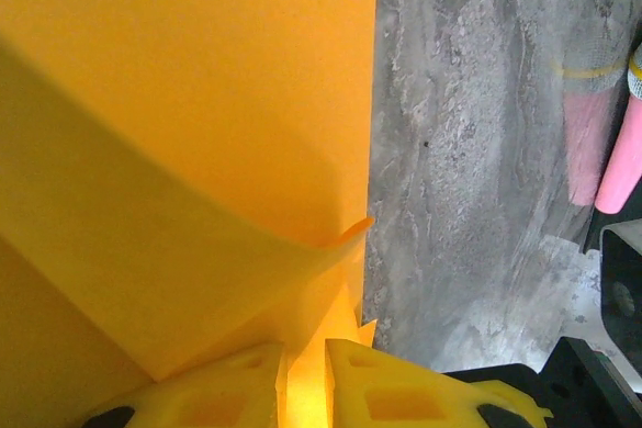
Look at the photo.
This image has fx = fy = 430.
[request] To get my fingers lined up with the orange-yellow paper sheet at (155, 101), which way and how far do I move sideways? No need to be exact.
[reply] My estimate is 2 cm to the left.
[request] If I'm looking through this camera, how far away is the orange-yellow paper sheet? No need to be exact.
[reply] The orange-yellow paper sheet sits about 5 cm away.
